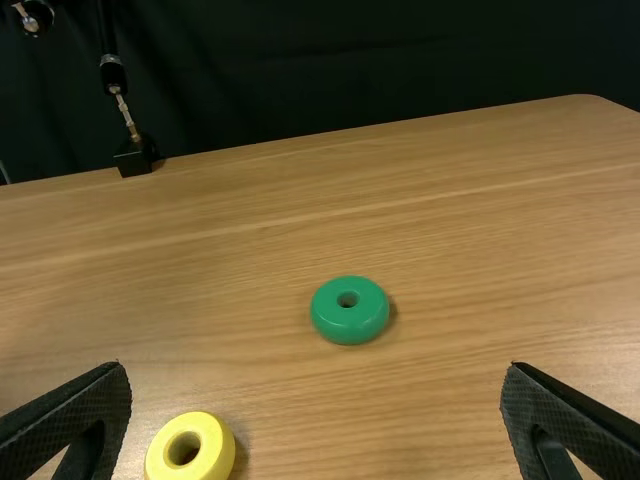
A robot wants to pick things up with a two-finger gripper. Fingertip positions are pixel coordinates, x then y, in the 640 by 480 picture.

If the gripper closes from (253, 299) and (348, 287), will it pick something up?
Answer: No

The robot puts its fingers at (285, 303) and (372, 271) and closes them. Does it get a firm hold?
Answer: No

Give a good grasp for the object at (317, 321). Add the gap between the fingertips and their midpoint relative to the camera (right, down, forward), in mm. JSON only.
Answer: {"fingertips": [[299, 320], [402, 310]], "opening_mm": 78, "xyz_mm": [28, 56, 292]}

